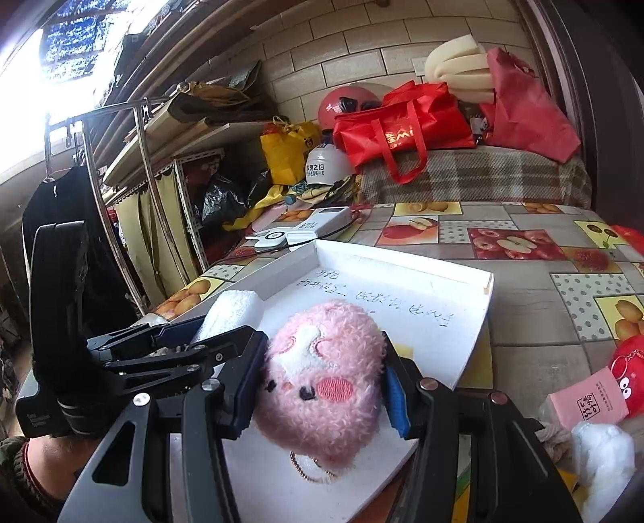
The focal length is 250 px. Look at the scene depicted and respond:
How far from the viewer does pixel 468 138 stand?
53.7 cm

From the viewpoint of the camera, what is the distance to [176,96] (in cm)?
56.4

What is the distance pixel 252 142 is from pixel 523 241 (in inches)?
47.77

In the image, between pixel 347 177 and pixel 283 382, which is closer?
pixel 283 382

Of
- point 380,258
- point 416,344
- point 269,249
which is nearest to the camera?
point 416,344

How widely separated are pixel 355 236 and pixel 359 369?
0.392 m

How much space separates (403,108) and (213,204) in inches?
32.63

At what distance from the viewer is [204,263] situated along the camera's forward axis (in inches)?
42.42

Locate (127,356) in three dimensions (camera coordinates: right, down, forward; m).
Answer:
(-0.141, 0.062, 0.135)

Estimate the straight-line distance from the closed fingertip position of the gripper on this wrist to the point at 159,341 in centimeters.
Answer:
13.3

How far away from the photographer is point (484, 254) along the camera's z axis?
296 mm

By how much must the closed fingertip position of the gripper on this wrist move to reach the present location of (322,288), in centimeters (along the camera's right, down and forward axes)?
(0.2, -1.7, 18.5)

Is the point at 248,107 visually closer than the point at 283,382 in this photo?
No

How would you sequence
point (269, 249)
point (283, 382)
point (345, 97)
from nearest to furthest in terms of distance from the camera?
point (283, 382), point (269, 249), point (345, 97)

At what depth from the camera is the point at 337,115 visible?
0.664 metres

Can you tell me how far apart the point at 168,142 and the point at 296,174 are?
54.2 centimetres

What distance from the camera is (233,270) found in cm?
43.0

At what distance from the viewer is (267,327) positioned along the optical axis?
26.5 centimetres

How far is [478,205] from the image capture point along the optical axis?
1.549 ft

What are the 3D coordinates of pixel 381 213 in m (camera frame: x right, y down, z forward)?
(0.143, -0.136, 0.546)

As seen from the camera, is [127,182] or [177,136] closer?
[177,136]

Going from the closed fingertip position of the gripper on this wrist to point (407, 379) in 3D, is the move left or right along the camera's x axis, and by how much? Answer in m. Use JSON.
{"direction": "right", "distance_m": 0.031}

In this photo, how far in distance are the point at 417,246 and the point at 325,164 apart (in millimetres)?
594

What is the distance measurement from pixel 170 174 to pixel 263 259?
84.7cm

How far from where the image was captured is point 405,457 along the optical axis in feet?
0.292

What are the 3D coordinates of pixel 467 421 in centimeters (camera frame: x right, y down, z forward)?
(4.9, 4.9, 6.1)

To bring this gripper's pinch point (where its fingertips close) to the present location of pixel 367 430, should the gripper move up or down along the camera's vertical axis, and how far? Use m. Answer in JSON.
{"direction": "down", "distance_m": 0.020}
